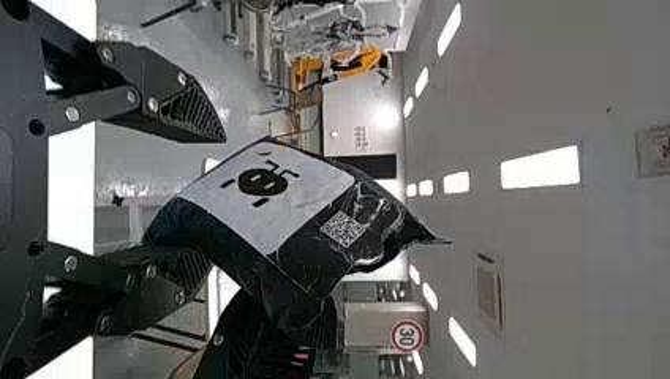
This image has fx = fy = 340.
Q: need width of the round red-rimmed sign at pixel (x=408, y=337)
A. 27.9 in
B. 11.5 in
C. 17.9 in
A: C.
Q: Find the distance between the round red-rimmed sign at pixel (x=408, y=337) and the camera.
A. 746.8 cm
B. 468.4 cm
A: B.
